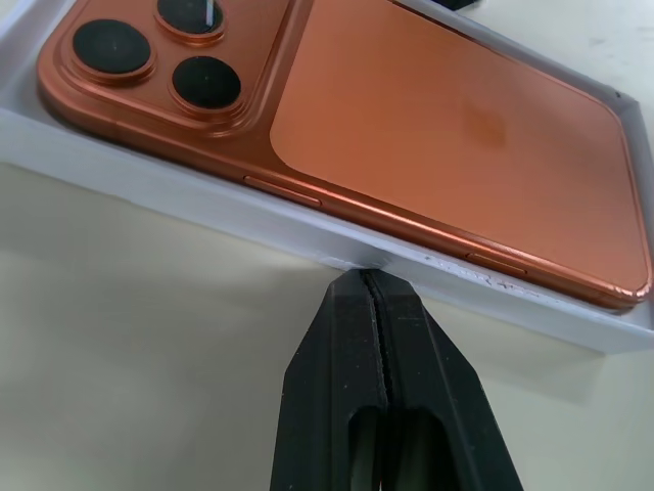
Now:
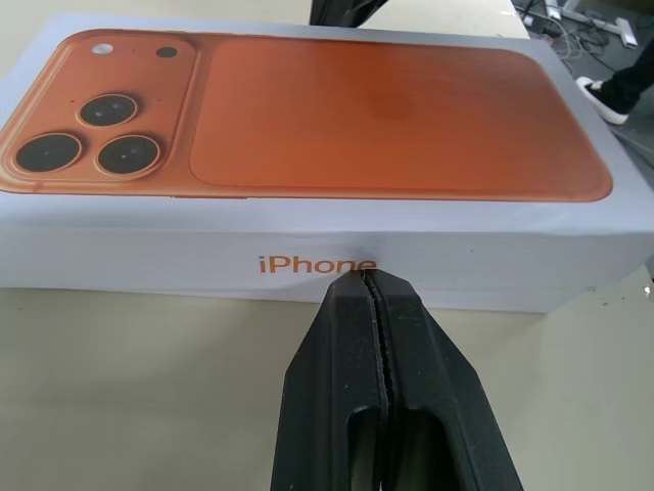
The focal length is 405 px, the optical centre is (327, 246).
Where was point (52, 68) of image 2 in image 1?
out of view
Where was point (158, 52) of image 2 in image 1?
out of view
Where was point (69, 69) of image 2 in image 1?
out of view
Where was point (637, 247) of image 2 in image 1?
out of view
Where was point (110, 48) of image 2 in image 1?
out of view
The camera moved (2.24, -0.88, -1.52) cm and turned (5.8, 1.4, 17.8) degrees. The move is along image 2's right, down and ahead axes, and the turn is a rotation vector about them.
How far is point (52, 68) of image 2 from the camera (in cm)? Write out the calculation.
Same point in image 1: out of view, so can't triangulate
Depth by eye ≈ 11.5 cm
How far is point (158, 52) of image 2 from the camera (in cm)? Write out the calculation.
Same point in image 1: out of view, so can't triangulate
Depth by eye ≈ 12.1 cm
